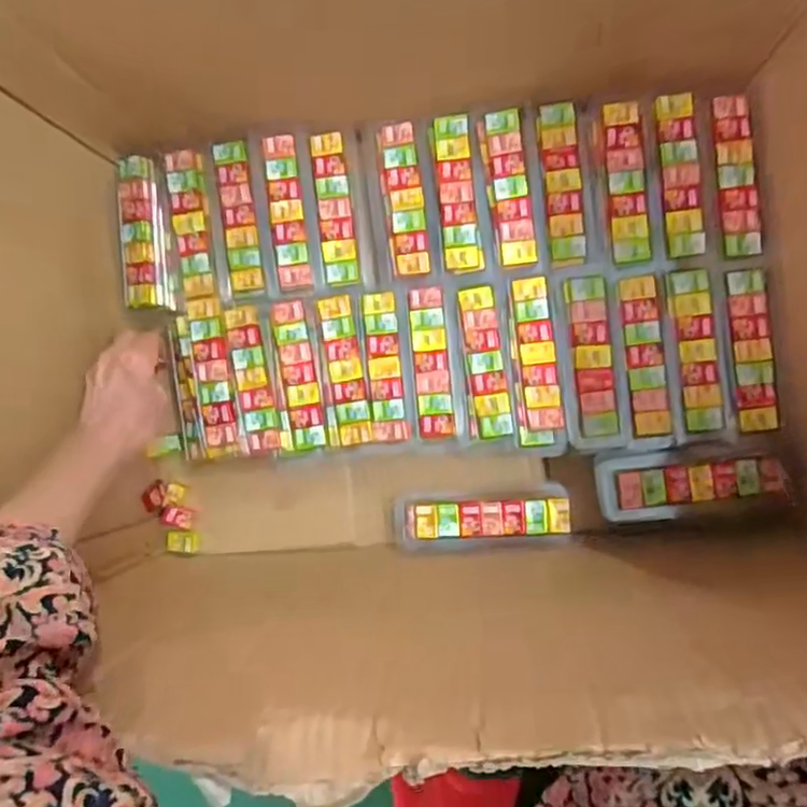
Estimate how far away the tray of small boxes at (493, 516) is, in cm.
53.4
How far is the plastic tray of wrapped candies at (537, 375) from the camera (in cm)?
51.5
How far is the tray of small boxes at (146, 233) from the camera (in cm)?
54.2
